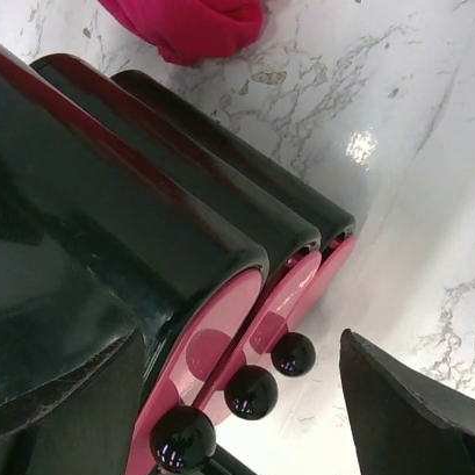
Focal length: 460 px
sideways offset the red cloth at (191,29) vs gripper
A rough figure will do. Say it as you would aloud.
Three centimetres left.
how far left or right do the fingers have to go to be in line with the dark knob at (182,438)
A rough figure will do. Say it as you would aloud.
Three centimetres left.
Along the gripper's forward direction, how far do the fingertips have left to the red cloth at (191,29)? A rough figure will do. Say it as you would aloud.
Twenty-two centimetres.
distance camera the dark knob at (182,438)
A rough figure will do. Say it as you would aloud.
Twenty centimetres.
